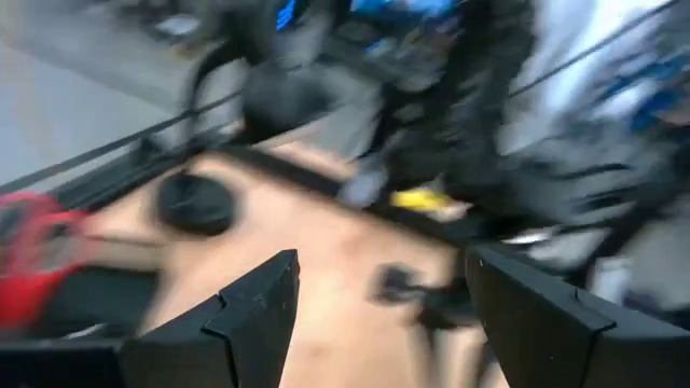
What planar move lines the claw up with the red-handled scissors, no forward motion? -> 232 mm left and 79 mm down.
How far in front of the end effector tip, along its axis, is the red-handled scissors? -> 112 mm ahead.
